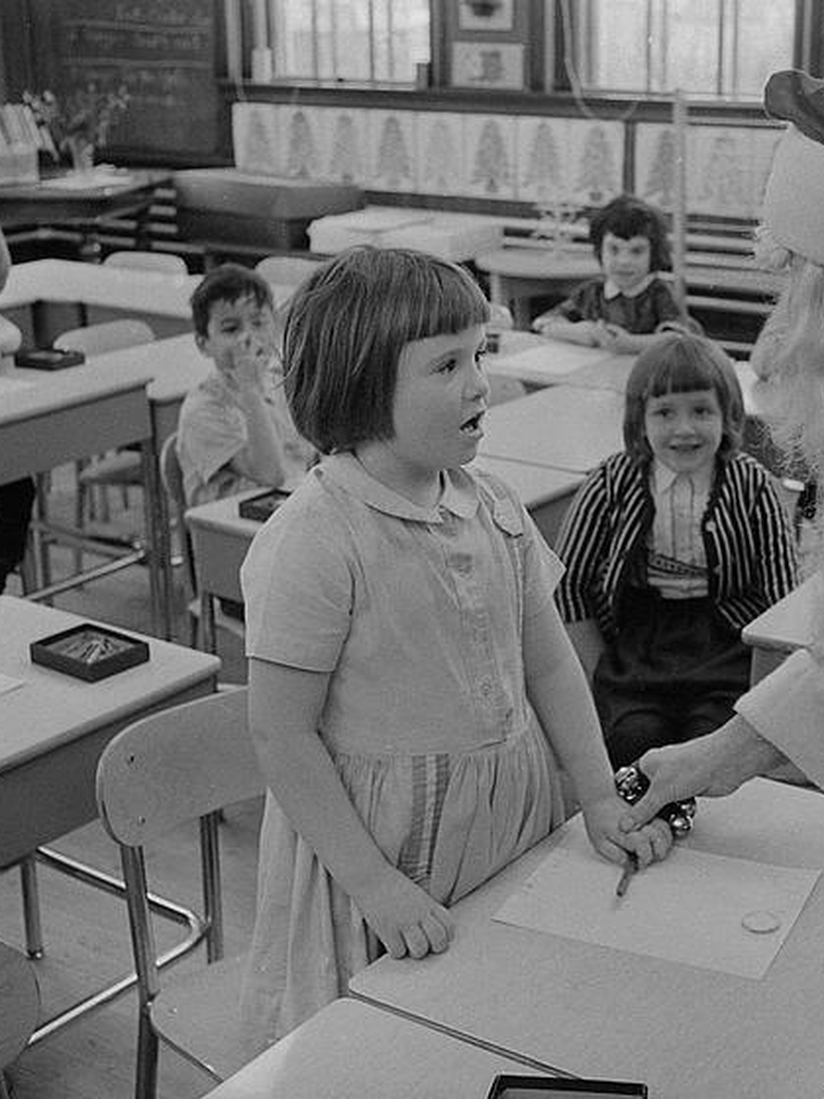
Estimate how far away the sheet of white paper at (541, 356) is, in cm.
485.5
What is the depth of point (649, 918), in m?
1.753
